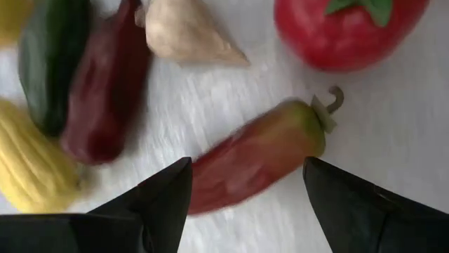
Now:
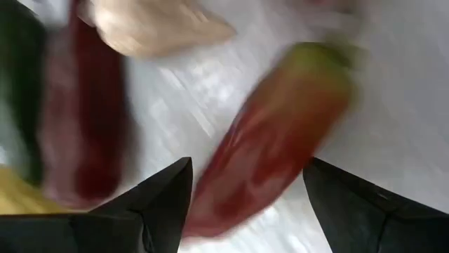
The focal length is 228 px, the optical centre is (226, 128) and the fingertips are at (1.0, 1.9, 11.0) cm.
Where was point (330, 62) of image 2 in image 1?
[314, 120]
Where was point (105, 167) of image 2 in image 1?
[113, 137]
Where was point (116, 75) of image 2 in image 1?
[143, 67]
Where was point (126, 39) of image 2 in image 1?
[165, 47]
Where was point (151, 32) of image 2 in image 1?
[187, 48]
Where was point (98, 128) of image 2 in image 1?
[118, 106]
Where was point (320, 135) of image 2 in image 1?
[289, 170]
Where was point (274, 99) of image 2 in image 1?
[267, 133]
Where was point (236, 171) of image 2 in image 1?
[221, 171]
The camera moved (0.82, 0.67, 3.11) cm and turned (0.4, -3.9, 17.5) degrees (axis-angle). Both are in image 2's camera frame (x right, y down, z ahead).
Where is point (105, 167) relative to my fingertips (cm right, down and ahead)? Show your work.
In image 1: (113, 137)
Lens distortion: small
Without the rotation = (113, 137) rotated by (-0.4, 3.9, -17.5) degrees = (139, 169)
Parallax in x = 139 - 105 = 34 px
Pixels from centre = 139 - 226 = -87 px
Depth = (focal length · move right - pixels from centre · move ahead) / parallax = (228 · 0.82 - (-87) · 3.11) / 34 = (186.96 - (-270.57)) / 34 = 457.53 / 34 = 13.5 cm
Right of the camera = (x - centre x) · depth / focal length = (105 - 226) · 13.5 / 228 = -7.2 cm
Down from the camera = (y - centre y) · depth / focal length = (167 - 128) · 13.5 / 228 = 2.3 cm
Offset = (right, down, depth) - fingertips = (-7.2, 2.3, 13.5) - (1.0, 1.9, 11.0) = (-8.2, 0.4, 2.5) cm
Between the fingers? no
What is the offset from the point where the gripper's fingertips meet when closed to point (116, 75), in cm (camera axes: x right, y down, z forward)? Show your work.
In image 1: (143, 67)
Lens distortion: small
Without the rotation = (143, 67) rotated by (-0.4, 3.9, -17.5) degrees = (146, 95)
Parallax in x = 146 - 116 = 30 px
Pixels from centre = 146 - 226 = -80 px
Depth = (focal length · move right - pixels from centre · move ahead) / parallax = (228 · 0.82 - (-80) · 3.11) / 30 = (186.96 - (-248.8)) / 30 = 435.76 / 30 = 14.5 cm
Right of the camera = (x - centre x) · depth / focal length = (116 - 226) · 14.5 / 228 = -7.0 cm
Down from the camera = (y - centre y) · depth / focal length = (75 - 128) · 14.5 / 228 = -3.4 cm
Offset = (right, down, depth) - fingertips = (-7.0, -3.4, 14.5) - (1.0, 1.9, 11.0) = (-8.0, -5.3, 3.5) cm
Between the fingers? no
